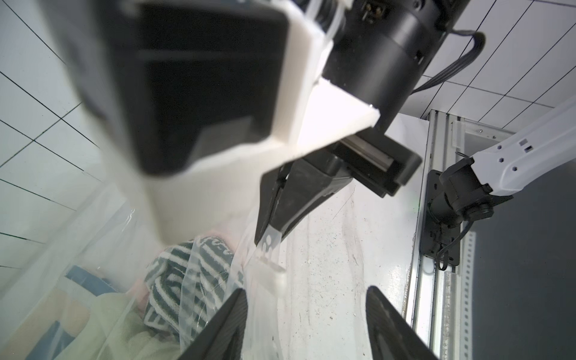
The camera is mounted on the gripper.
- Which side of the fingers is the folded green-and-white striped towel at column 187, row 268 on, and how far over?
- left by 0.204 m
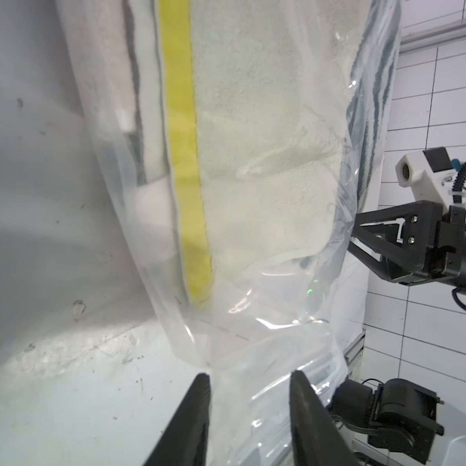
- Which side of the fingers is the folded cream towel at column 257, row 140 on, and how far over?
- right by 0.011 m
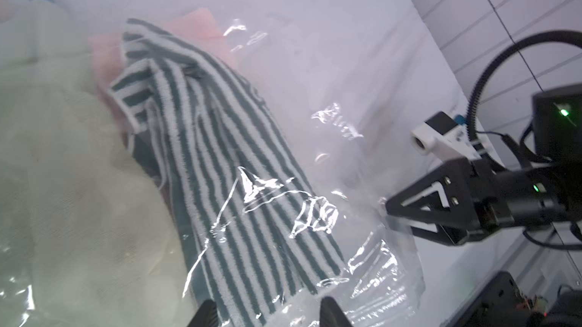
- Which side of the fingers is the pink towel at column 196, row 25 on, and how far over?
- left by 0.078 m
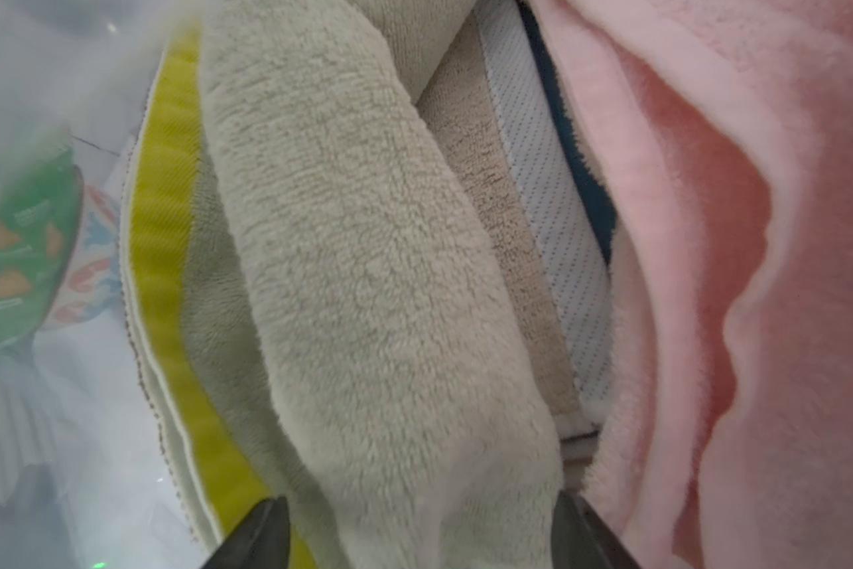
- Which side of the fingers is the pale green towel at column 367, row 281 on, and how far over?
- left by 0.014 m
